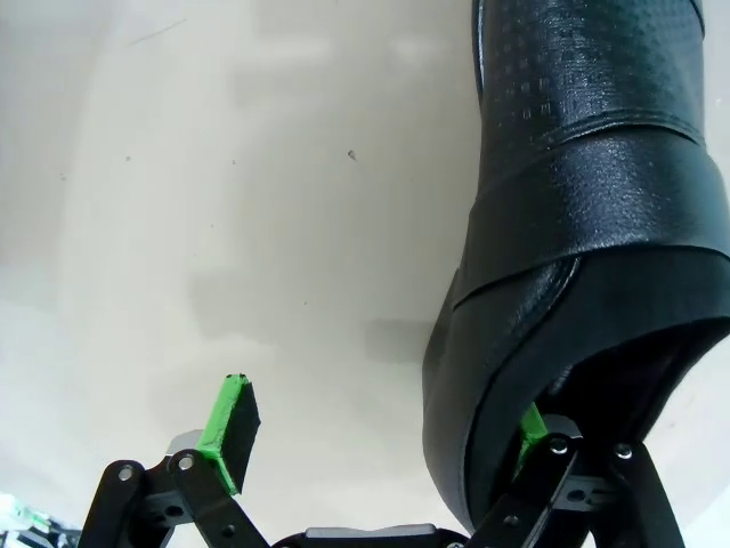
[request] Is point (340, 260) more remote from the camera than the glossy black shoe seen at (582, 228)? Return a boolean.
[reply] True
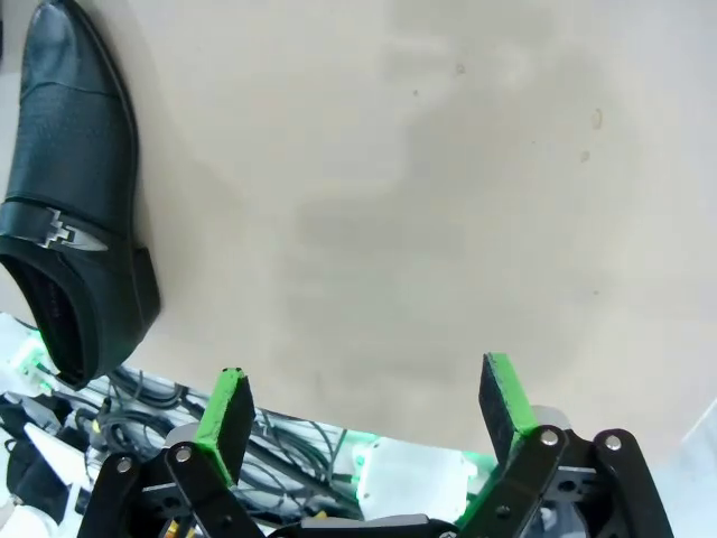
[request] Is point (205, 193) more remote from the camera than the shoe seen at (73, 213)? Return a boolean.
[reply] True
